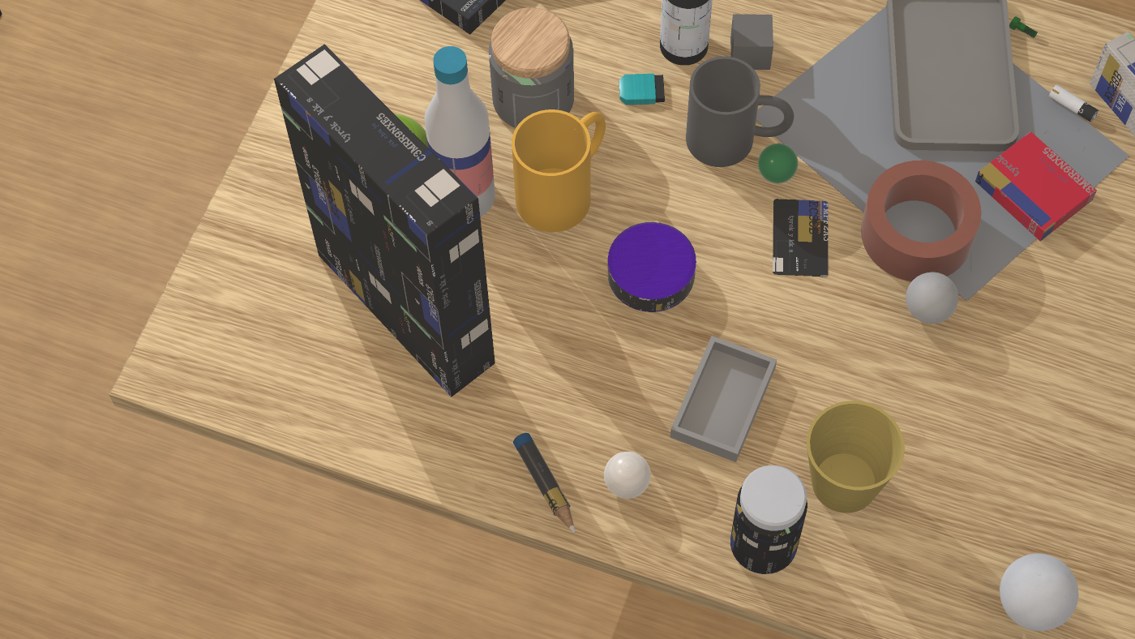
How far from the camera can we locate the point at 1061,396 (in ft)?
5.991

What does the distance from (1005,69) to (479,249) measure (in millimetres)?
659

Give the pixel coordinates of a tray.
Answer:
(723,398)

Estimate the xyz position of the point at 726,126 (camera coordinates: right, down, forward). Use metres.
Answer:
(0.155, -0.188, 1.884)

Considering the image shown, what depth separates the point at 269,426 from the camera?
182.2 centimetres

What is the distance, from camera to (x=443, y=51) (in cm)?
173.8

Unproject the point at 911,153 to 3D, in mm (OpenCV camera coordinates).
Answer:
(346, -167, 1953)

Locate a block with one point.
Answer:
(752,40)

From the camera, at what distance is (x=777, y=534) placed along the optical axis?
1.660 meters

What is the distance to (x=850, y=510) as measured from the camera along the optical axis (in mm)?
1765

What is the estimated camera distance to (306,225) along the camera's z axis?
1.924 metres

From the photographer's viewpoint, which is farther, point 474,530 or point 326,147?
point 474,530

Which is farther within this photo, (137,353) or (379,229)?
(137,353)

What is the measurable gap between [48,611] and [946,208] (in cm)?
123.4

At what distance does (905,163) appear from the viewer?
6.205 feet

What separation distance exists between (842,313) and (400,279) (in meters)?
0.442

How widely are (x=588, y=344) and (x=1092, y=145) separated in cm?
55.5

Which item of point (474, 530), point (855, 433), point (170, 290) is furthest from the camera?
point (474, 530)

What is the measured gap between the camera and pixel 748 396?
1.827m
